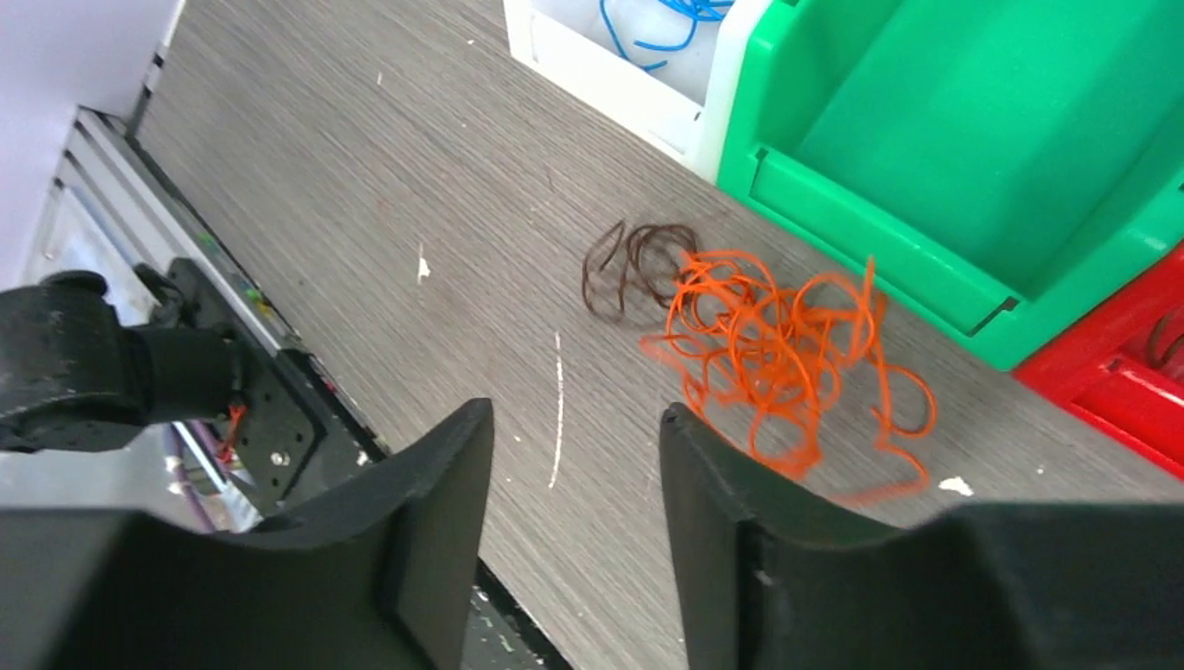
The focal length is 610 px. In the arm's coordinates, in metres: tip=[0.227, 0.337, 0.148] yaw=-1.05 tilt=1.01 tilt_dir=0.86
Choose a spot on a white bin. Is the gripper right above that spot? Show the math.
White bin: pixel (668, 103)
Going straight down, the gripper lands at: (717, 396)
Gap right in the image ≈ -0.004 m
Gap up in the image ≈ 0.114 m
Image right, in the arm's axes = (cos(yaw), sin(yaw)) = (cos(-1.05), sin(-1.05)) = (0.498, -0.867)
Image up, in the arm's axes = (-sin(yaw), cos(yaw)) = (0.867, 0.498)
Move = gap right × image right + gap up × image up = -0.004 × (0.498, -0.867) + 0.114 × (0.867, 0.498) = (0.097, 0.060) m
Goal = tip + move = (0.227, 0.337) + (0.097, 0.060) = (0.324, 0.397) m
Distance to move = √(0.097² + 0.060²) = 0.114 m
Lined up (within 0.02 m)? 0.114 ≥ 0.02, so no
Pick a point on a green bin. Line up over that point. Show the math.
Green bin: pixel (955, 143)
Going straight down, the gripper lands at: (717, 396)
Gap right in the image ≈ 0.095 m
Gap up in the image ≈ 0.097 m
Image right, in the arm's axes = (cos(yaw), sin(yaw)) = (cos(-1.05), sin(-1.05)) = (0.498, -0.867)
Image up, in the arm's axes = (-sin(yaw), cos(yaw)) = (0.867, 0.498)
Move = gap right × image right + gap up × image up = 0.095 × (0.498, -0.867) + 0.097 × (0.867, 0.498) = (0.131, -0.034) m
Goal = tip + move = (0.227, 0.337) + (0.131, -0.034) = (0.358, 0.303) m
Distance to move = √(0.131² + (-0.034)²) = 0.135 m
Lined up already (within 0.02 m)? 0.135 ≥ 0.02, so no
